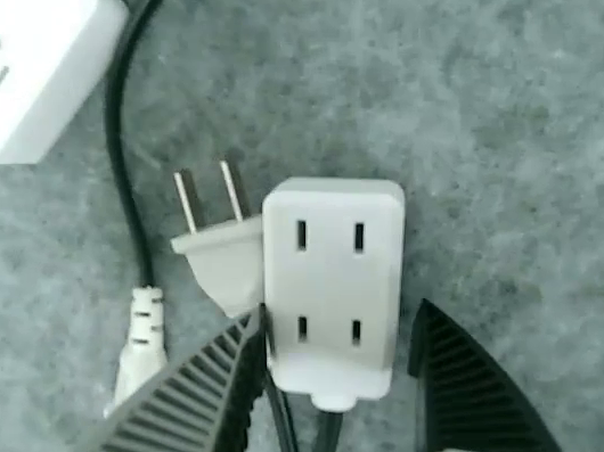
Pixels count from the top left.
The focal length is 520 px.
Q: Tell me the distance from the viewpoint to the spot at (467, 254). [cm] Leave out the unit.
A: 14.1
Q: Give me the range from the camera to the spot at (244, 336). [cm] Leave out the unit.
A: 11.0
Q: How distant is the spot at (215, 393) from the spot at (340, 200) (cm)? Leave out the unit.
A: 5.0
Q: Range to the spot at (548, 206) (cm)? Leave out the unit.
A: 13.5
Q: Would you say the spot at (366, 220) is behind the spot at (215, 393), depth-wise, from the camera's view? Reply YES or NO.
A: YES
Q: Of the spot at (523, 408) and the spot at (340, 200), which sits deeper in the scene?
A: spot at (340, 200)
